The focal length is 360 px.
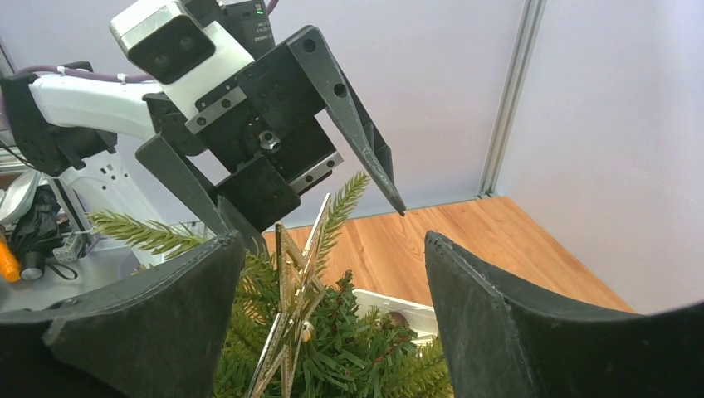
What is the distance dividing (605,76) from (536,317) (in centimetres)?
78.0

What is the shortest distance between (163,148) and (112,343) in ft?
0.55

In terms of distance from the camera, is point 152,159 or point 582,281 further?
point 582,281

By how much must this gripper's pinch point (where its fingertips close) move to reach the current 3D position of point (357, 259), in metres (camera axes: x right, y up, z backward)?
(0.025, -0.116, -0.622)

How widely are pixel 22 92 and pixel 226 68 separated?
1.103 feet

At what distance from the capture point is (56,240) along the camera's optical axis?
756 millimetres

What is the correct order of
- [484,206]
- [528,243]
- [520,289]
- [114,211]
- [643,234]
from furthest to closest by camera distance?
1. [484,206]
2. [528,243]
3. [643,234]
4. [114,211]
5. [520,289]

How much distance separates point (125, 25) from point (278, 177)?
12.4 centimetres

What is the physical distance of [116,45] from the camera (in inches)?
25.01

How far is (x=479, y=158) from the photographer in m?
0.98

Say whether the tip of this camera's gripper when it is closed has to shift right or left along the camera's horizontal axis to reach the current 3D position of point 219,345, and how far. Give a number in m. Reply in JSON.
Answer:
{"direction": "left", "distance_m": 0.038}

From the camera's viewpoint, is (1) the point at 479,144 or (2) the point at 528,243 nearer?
(2) the point at 528,243

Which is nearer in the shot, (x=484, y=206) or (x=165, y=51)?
(x=165, y=51)

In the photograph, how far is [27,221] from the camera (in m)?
0.77

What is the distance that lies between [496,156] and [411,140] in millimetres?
259

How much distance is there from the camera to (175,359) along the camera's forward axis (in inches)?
3.59

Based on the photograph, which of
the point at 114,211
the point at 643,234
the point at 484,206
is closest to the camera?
the point at 114,211

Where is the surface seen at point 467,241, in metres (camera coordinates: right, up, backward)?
(0.275, -0.103, -0.818)

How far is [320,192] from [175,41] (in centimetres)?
71.2

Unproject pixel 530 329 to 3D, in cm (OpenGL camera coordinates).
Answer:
(3.2, -2.4, -6.3)

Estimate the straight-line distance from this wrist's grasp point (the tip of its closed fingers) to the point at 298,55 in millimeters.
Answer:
122

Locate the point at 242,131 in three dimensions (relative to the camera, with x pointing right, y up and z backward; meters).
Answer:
(-0.074, 0.046, -0.250)

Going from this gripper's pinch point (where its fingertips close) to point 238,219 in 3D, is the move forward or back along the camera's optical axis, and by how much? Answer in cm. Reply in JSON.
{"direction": "forward", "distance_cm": 8.3}

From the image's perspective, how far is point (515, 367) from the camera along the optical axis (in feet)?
0.23

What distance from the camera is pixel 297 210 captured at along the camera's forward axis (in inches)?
35.71

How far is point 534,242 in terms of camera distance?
82.0cm

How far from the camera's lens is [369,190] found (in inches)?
36.92
